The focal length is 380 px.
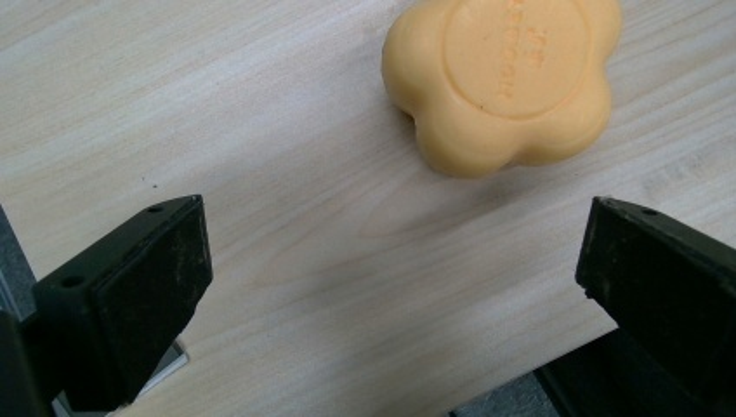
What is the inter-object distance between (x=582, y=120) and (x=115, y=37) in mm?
156

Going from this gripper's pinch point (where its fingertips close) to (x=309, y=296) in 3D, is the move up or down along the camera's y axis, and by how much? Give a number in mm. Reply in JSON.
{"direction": "down", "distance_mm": 28}

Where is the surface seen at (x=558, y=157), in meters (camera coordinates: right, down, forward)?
(0.052, -0.014, 0.103)

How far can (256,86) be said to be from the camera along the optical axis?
5.24 inches

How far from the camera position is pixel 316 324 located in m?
0.130

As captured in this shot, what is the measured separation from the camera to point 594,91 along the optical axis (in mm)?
97

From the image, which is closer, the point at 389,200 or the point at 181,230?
the point at 181,230

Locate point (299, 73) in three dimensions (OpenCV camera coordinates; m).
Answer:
(-0.024, -0.048, 0.133)

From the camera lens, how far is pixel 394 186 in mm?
131

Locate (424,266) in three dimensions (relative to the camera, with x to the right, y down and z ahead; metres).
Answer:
(0.019, 0.020, 0.130)

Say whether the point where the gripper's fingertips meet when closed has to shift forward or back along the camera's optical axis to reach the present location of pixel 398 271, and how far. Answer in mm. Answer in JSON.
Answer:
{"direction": "forward", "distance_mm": 19}

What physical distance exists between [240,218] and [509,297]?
0.319 ft

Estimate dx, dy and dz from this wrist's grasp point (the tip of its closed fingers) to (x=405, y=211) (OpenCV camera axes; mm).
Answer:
(3, -1, 19)

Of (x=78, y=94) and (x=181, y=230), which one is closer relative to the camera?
(x=181, y=230)

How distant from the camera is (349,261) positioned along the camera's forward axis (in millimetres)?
131

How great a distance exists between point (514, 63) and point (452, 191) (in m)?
0.048

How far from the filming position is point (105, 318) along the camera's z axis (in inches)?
2.31

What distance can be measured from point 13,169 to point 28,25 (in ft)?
0.172

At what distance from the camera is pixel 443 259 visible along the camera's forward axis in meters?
0.130

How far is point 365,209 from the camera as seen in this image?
131 millimetres

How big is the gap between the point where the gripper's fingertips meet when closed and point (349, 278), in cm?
3.3

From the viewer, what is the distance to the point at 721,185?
12.8cm

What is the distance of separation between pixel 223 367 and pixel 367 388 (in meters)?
0.051

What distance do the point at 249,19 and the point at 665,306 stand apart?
5.71 inches

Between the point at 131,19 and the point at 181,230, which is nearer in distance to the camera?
the point at 181,230
